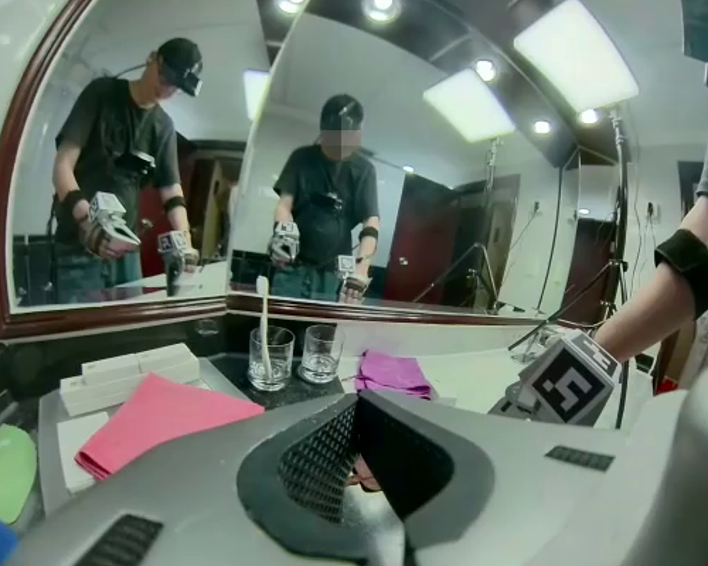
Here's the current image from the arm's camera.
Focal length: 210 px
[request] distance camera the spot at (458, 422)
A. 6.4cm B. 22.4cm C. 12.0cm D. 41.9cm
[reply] A.
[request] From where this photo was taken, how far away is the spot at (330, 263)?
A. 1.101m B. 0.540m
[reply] A.
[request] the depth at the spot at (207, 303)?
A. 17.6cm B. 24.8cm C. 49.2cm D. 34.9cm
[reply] D.
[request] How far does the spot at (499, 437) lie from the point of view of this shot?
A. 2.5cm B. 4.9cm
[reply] B.
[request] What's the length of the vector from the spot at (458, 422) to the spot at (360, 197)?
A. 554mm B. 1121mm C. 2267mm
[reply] B.
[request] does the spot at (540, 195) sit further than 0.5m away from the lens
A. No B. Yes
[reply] B.
